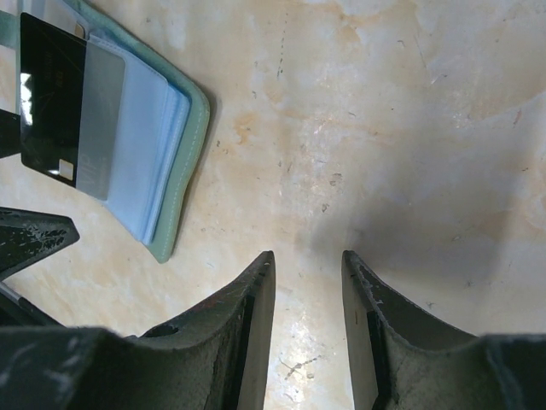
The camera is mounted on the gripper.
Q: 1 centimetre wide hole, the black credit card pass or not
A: no
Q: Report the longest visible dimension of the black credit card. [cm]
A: approx. 8.0 centimetres
